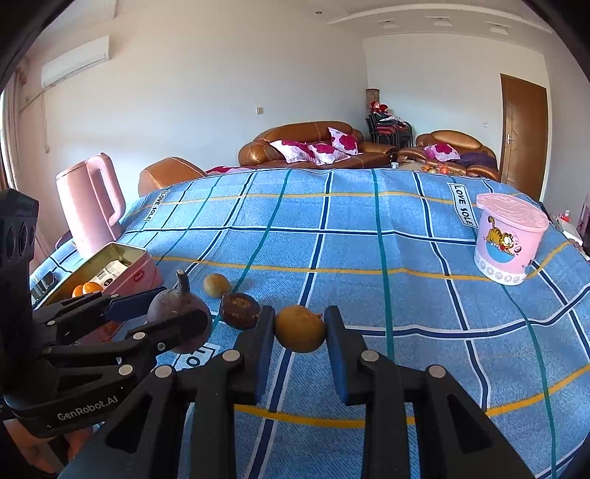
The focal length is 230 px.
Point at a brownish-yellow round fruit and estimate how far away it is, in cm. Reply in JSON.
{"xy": [299, 330], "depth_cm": 10.4}
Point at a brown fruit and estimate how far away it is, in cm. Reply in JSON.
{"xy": [175, 301], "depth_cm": 13.0}
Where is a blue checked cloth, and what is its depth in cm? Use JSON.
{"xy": [379, 245], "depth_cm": 26.8}
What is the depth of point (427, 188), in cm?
31.6
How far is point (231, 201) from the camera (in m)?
0.39
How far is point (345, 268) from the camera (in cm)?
24.3
